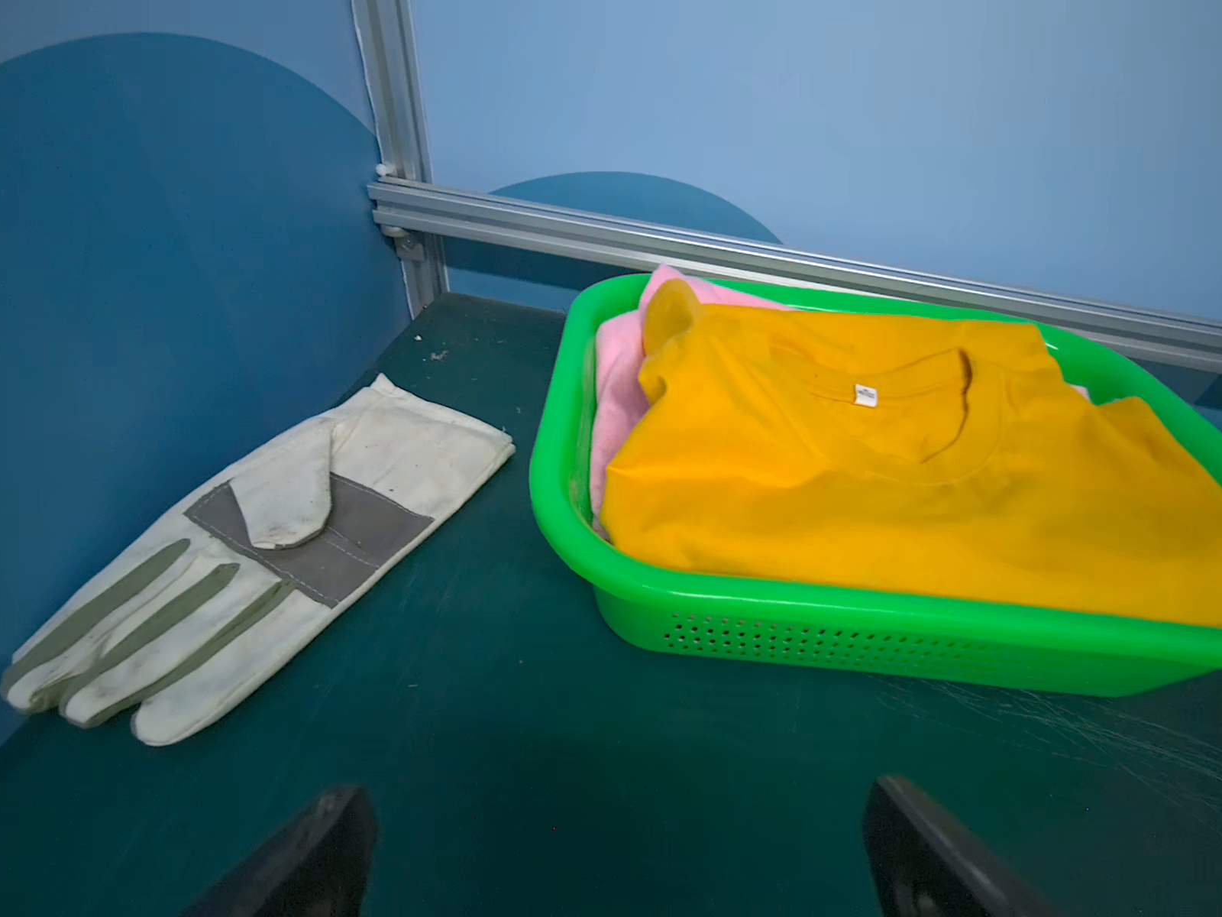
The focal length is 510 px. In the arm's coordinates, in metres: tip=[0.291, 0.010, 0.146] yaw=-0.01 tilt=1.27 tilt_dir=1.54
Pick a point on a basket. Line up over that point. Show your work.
Basket: pixel (739, 606)
Going straight down, the gripper lands at: (591, 900)
Error right in the picture ≈ 0.051 m
Error up in the picture ≈ 0.077 m
Picture right, in the arm's axes = (cos(yaw), sin(yaw)) = (cos(-0.01), sin(-0.01)) = (1.000, -0.010)
Picture up, in the arm's axes = (-sin(yaw), cos(yaw)) = (0.010, 1.000)
Move = error right × picture right + error up × picture up = 0.051 × (1.000, -0.010) + 0.077 × (0.010, 1.000) = (0.052, 0.076) m
Goal = tip + move = (0.291, 0.010) + (0.052, 0.076) = (0.343, 0.086) m
Distance to move = √(0.052² + 0.076²) = 0.092 m
Lined up before the move (within 0.02 m)? 0.092 ≥ 0.02, so no
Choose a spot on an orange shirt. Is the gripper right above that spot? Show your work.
Orange shirt: pixel (892, 453)
Going straight down, the gripper lands at: (591, 900)
Error right in the picture ≈ 0.149 m
Error up in the picture ≈ 0.172 m
Picture right, in the arm's axes = (cos(yaw), sin(yaw)) = (cos(-0.01), sin(-0.01)) = (1.000, -0.010)
Picture up, in the arm's axes = (-sin(yaw), cos(yaw)) = (0.010, 1.000)
Move = error right × picture right + error up × picture up = 0.149 × (1.000, -0.010) + 0.172 × (0.010, 1.000) = (0.151, 0.171) m
Goal = tip + move = (0.291, 0.010) + (0.151, 0.171) = (0.442, 0.181) m
Distance to move = √(0.151² + 0.171²) = 0.228 m
Lined up (within 0.02 m)? 0.228 ≥ 0.02, so no
